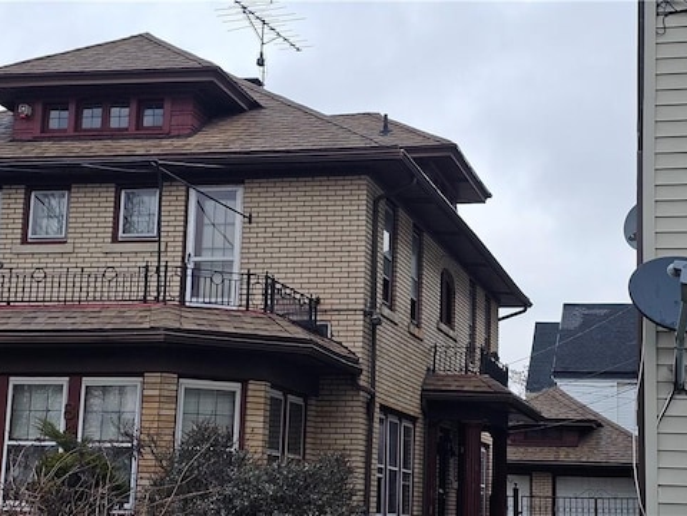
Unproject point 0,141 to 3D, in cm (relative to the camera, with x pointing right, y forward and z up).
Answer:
(-508, 1813, 173)

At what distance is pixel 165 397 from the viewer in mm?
14091

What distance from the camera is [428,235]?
2027cm

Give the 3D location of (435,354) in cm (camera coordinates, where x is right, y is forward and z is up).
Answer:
(159, 2103, -166)

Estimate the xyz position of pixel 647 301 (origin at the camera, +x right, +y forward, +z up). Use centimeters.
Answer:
(224, 903, -32)

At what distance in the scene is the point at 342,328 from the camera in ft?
53.4

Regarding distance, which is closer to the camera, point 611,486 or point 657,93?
point 657,93

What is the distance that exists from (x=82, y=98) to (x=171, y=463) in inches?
283

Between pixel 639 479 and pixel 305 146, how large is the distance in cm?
760

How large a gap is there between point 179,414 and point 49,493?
3510 millimetres

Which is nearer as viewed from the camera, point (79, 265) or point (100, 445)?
point (100, 445)

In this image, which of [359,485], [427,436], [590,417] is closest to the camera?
[359,485]

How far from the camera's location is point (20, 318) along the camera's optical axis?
14410 millimetres

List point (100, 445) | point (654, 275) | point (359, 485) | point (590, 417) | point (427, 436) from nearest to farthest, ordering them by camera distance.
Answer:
point (654, 275), point (100, 445), point (359, 485), point (427, 436), point (590, 417)

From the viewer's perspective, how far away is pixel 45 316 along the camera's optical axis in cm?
1450

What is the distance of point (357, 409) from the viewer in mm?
16235

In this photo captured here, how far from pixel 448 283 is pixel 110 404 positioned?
898cm

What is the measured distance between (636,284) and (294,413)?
25.4 feet

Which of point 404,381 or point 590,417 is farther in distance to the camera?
point 590,417

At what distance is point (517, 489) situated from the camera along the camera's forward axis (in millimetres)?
29849

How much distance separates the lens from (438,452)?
21533 millimetres

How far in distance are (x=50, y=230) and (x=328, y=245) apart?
4055 mm

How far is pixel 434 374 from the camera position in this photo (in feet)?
67.0
